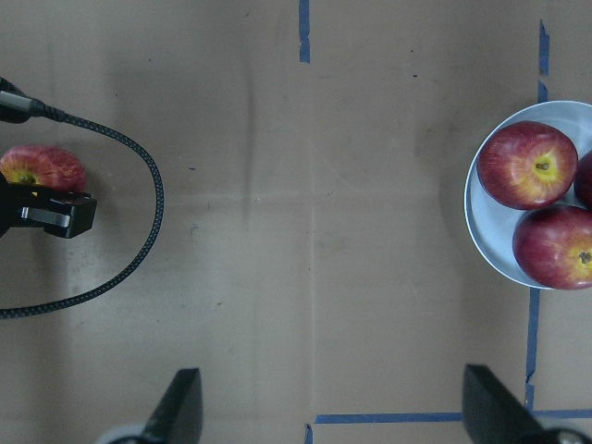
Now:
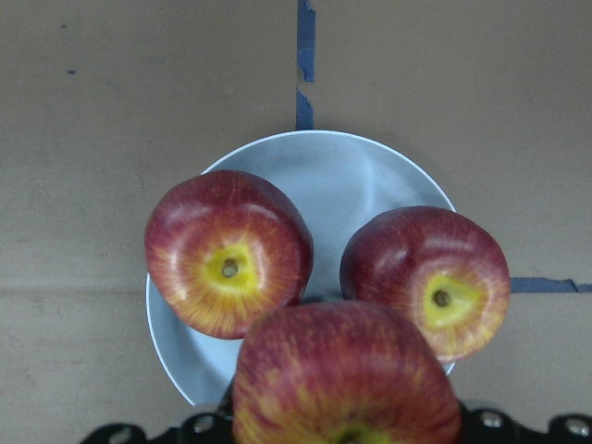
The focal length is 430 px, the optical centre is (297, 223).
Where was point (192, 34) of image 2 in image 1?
[481, 52]
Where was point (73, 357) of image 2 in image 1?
[406, 240]
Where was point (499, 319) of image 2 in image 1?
out of view
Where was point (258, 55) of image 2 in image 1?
[517, 62]
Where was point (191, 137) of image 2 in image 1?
[478, 109]
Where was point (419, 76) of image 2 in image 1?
out of view
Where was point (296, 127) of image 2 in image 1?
[538, 101]
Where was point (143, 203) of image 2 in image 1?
[450, 148]
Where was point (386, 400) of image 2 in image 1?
out of view
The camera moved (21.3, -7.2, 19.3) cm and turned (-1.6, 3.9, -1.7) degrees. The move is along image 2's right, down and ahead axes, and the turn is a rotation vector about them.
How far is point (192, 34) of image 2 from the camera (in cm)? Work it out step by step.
In image 1: (481, 52)
Lens distortion: small
Without the rotation = (481, 52) rotated by (1.6, -3.9, 1.7) degrees = (454, 48)
Parallax in x = 454 − 192 = 262 px
Pixels from centre = 454 − 297 = 157 px
Depth = (focal length × move right − pixels from centre × move ahead) / parallax = (430 × 21.3 − 157 × 19.3) / 262 = (9159 − 3030.1) / 262 = 6128.9 / 262 = 23.4 cm
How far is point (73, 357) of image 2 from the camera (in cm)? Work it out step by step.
In image 1: (406, 240)
Lens distortion: small
Without the rotation = (406, 240) rotated by (1.6, -3.9, 1.7) degrees = (375, 231)
Parallax in x = 375 − 73 = 302 px
Pixels from centre = 375 − 297 = 78 px
Depth = (focal length × move right − pixels from centre × move ahead) / parallax = (430 × 21.3 − 78 × 19.3) / 302 = (9159 − 1505.4) / 302 = 7653.6 / 302 = 25.3 cm
